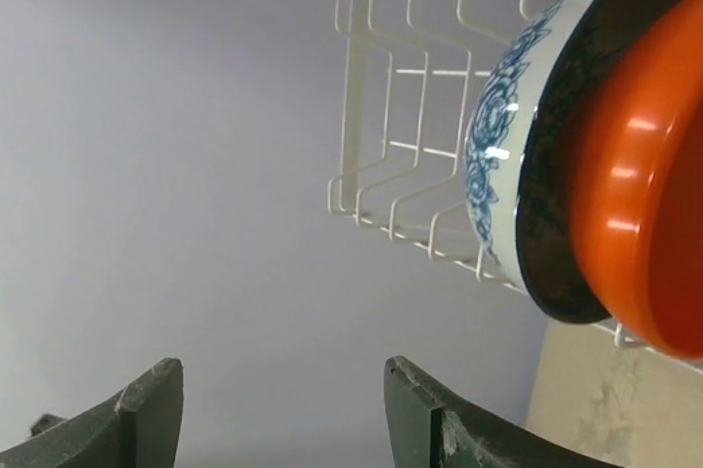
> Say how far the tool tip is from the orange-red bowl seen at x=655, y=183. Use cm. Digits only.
10.2
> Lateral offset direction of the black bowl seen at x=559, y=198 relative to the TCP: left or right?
right
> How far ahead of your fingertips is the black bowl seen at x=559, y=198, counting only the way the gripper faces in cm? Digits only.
3.9
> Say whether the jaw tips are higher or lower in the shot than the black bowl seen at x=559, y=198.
lower
